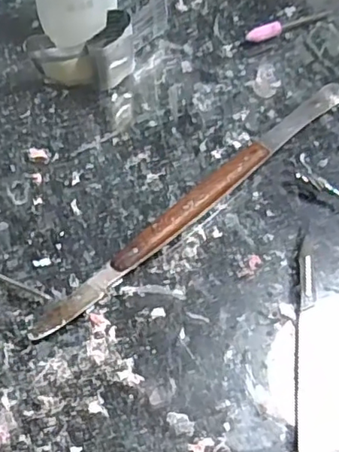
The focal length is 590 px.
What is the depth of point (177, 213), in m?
0.242
